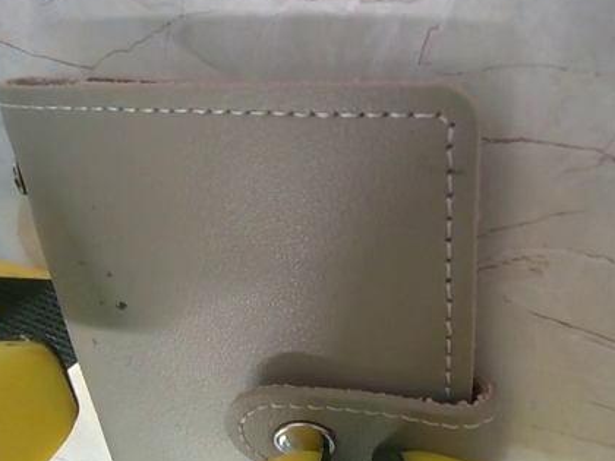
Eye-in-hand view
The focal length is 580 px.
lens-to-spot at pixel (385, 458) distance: 8.5 cm
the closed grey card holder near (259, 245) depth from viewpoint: 8.2 cm
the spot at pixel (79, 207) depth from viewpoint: 9.6 cm
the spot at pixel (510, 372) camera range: 8.3 cm
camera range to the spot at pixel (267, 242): 8.2 cm
